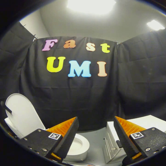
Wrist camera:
estimated 3D distance, the spot at pixel (139, 93) to the white cabinet at (150, 124): 53.9 cm
depth difference (the spot at pixel (60, 47) farther than the white cabinet at (150, 124)): 96.6 cm
the spot at pixel (129, 118) → the spot at pixel (64, 57) length: 156.1 cm
the spot at pixel (66, 78) → the spot at pixel (60, 47) length: 72.7 cm
depth of the spot at pixel (139, 93): 74.9 cm
the spot at pixel (146, 44) distance to camera: 65.8 cm
depth of the spot at pixel (86, 83): 119.1 cm
